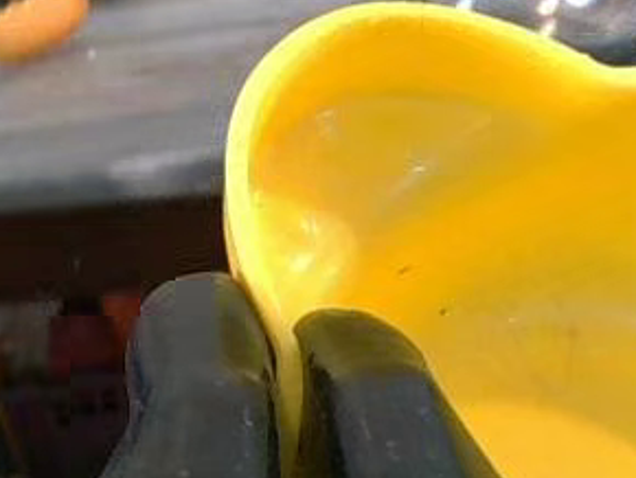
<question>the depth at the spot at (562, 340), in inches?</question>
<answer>6.0 in</answer>
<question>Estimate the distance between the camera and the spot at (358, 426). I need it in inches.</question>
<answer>2.8 in</answer>
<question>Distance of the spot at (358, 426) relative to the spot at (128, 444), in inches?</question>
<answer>0.7 in</answer>
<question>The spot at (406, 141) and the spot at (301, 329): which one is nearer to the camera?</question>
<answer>the spot at (301, 329)</answer>
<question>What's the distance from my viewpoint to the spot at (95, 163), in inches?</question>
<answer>16.1 in</answer>
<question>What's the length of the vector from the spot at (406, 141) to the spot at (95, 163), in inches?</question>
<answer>11.5 in</answer>
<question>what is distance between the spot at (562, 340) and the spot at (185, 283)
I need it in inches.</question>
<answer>3.2 in</answer>
